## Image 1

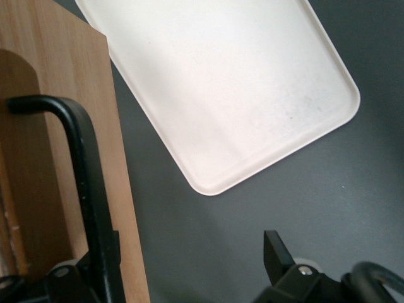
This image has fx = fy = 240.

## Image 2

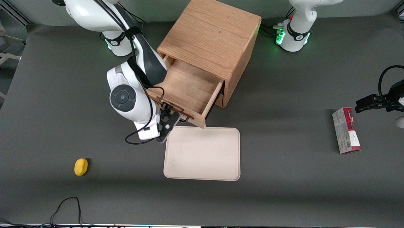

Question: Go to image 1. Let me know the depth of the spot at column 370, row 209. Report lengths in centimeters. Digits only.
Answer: 35.8

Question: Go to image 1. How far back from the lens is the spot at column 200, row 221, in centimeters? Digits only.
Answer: 39.6

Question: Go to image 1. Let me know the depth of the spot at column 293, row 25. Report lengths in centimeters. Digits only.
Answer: 33.2

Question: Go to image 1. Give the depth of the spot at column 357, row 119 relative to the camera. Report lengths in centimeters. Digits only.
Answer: 34.1

